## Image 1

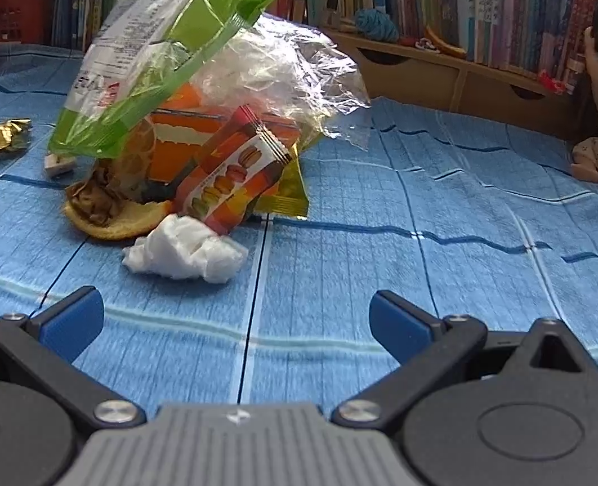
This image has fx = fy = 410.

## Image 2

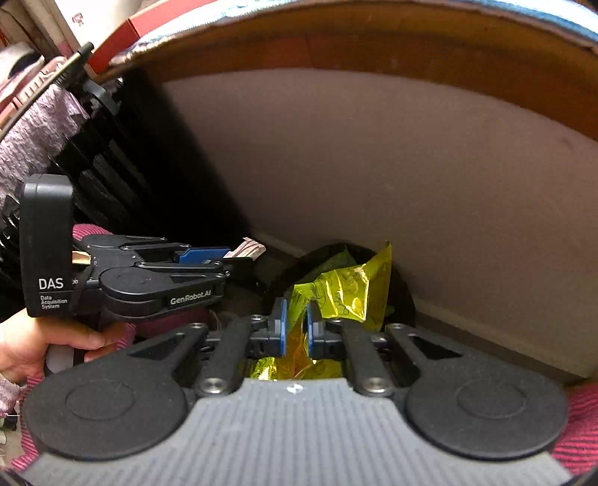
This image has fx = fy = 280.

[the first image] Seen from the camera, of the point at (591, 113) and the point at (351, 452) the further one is the point at (591, 113).
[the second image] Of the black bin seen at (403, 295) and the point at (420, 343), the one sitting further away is the black bin seen at (403, 295).
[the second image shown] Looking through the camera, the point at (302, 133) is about 13.5 inches away.
